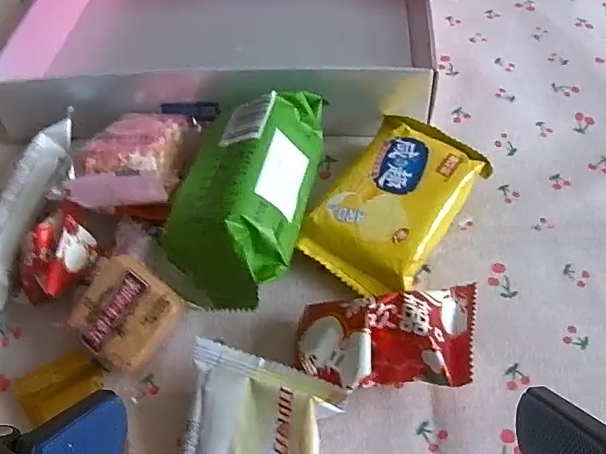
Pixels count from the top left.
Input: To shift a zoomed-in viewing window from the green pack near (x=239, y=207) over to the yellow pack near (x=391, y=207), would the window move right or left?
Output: right
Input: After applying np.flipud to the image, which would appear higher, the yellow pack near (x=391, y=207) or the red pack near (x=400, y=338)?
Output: the red pack
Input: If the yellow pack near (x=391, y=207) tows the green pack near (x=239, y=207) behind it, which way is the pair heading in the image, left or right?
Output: right
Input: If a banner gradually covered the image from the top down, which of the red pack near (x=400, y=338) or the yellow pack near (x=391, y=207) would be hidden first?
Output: the yellow pack
